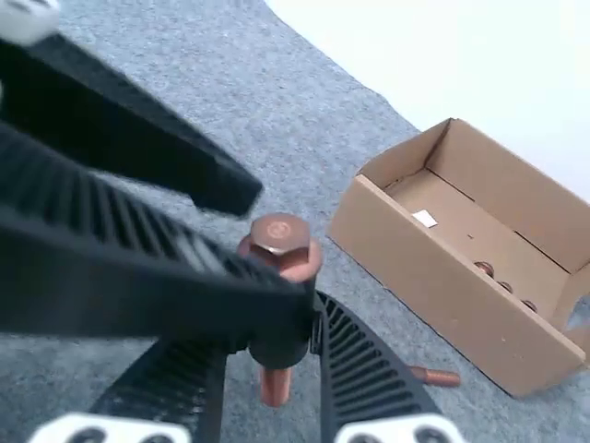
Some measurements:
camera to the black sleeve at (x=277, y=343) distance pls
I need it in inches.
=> 4.6
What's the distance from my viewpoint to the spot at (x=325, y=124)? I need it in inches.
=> 18.2
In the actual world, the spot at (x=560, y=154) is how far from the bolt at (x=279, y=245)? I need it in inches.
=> 17.1
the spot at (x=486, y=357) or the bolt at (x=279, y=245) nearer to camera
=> bolt at (x=279, y=245)
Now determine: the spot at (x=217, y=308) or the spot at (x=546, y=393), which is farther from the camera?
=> spot at (x=546, y=393)
